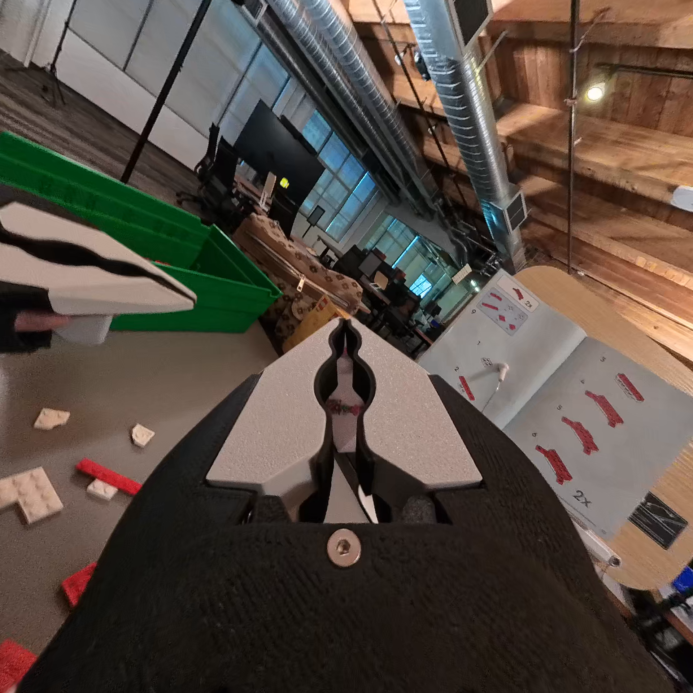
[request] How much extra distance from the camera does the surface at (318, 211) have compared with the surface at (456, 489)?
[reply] About 15.3 feet.
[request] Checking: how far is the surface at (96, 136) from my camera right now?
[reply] About 11.8 feet.
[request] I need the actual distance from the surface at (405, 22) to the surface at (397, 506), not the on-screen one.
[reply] About 15.5 feet.
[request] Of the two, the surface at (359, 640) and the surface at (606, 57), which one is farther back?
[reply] The surface at (606, 57).
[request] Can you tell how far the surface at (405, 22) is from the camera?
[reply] About 10.3 feet.
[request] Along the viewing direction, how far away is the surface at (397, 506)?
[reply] About 0.2 feet.
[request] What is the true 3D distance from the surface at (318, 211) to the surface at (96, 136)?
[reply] About 9.5 feet.
